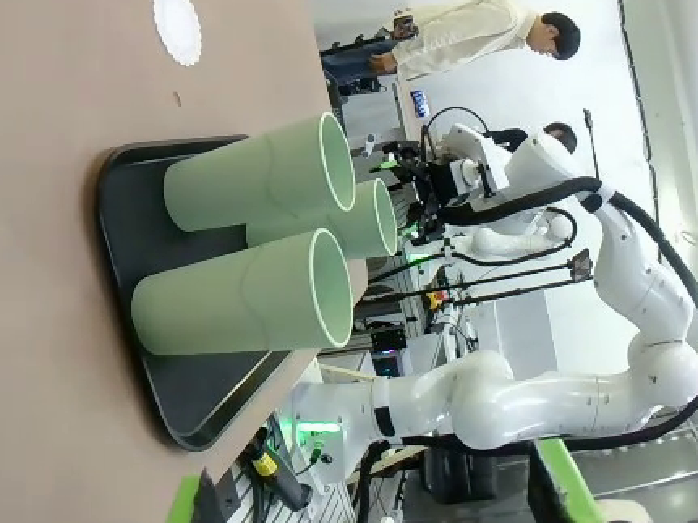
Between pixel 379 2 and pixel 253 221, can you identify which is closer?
pixel 253 221

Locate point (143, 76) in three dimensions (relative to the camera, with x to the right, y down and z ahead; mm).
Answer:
(-189, -167, 496)

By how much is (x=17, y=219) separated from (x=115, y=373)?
13.6 cm

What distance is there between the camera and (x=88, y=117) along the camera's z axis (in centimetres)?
41.3

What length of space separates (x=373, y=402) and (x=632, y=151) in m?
3.032

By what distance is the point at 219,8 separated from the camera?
2.236 feet

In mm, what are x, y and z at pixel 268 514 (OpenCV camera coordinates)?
(-130, 396, 861)

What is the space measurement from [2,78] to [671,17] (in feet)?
13.349

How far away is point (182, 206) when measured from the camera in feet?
1.628

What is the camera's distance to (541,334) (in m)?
2.847

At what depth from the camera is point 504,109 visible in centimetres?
325.0

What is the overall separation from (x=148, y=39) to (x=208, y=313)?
0.282 metres

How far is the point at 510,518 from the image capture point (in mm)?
2815

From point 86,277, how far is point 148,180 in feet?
0.401

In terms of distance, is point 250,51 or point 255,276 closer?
point 255,276

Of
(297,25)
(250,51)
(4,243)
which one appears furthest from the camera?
(297,25)

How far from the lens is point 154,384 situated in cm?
44.2

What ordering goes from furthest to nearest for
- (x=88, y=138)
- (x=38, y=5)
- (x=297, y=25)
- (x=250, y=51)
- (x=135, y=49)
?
(x=297, y=25)
(x=250, y=51)
(x=135, y=49)
(x=88, y=138)
(x=38, y=5)

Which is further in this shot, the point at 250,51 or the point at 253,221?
the point at 250,51

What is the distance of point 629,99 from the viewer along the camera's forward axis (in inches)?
125.19

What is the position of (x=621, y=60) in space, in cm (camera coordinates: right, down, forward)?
(160.6, -119.2, 309.0)

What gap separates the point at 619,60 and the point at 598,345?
1678 mm

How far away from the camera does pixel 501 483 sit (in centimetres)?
297.1
